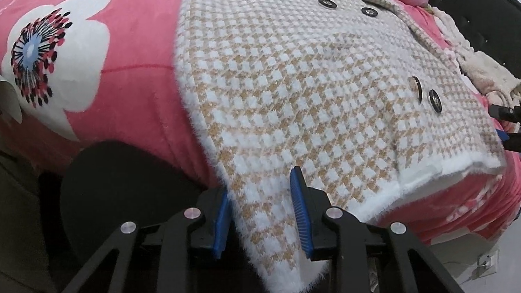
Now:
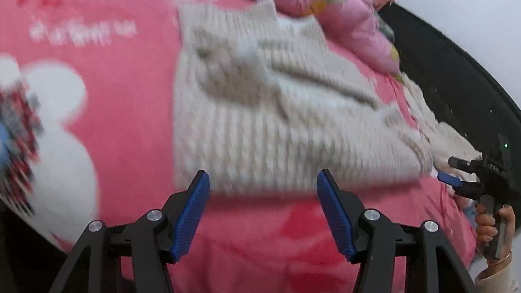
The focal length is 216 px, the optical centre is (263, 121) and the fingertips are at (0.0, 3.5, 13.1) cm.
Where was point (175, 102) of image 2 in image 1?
out of view
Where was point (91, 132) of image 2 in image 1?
[111, 14]
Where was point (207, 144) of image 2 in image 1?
[216, 14]
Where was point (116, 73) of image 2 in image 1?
out of view
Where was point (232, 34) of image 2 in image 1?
out of view
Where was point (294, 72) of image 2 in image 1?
out of view
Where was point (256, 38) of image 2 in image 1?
out of view
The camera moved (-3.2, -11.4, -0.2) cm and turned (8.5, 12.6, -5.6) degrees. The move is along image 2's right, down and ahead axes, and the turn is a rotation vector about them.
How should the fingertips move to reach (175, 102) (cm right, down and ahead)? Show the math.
Match in image 1: out of view, so can't triangulate
Depth ≈ 20.1 cm
Right of the camera ≈ -8.8 cm
Down from the camera ≈ -1.9 cm
From the fingertips = (right, down, depth) - fingertips = (-8.8, -1.9, 20.1) - (0.0, 3.5, 13.1) = (-8.8, -5.4, 7.0) cm
Between the fingers? no
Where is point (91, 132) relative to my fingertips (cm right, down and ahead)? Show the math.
Match in image 1: (111, 14)
Lens distortion: too large to triangulate
Depth ≈ 14.3 cm
Right of the camera ≈ -14.9 cm
Down from the camera ≈ 1.0 cm
From the fingertips = (right, down, depth) - fingertips = (-14.9, 1.0, 14.3) - (0.0, 3.5, 13.1) = (-14.9, -2.5, 1.2) cm
Between the fingers? no
